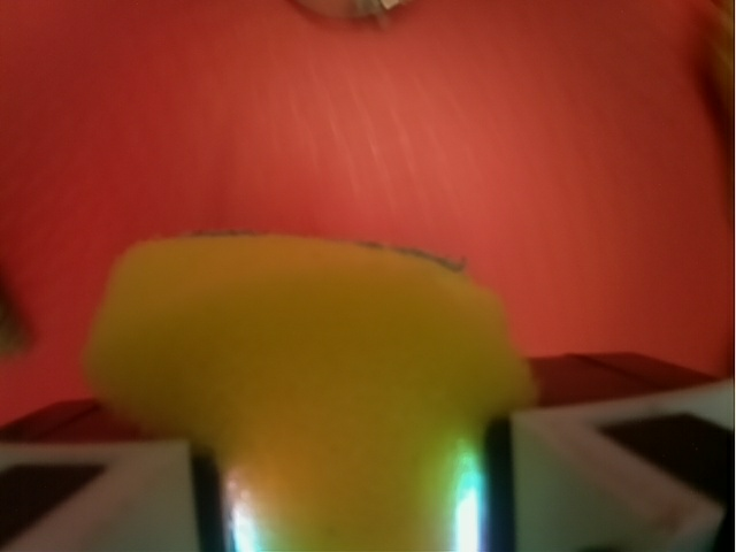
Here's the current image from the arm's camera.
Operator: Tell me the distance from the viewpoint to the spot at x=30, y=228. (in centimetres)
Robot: 11.3 centimeters.
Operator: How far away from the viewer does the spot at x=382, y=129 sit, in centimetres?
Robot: 11.2 centimeters.
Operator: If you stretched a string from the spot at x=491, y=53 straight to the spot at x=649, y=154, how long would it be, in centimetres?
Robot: 6.5 centimeters.
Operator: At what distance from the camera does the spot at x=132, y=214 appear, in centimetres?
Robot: 11.4 centimeters.
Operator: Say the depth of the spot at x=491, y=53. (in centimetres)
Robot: 10.7 centimeters.
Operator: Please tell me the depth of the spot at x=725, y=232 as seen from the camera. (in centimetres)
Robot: 12.8 centimeters.
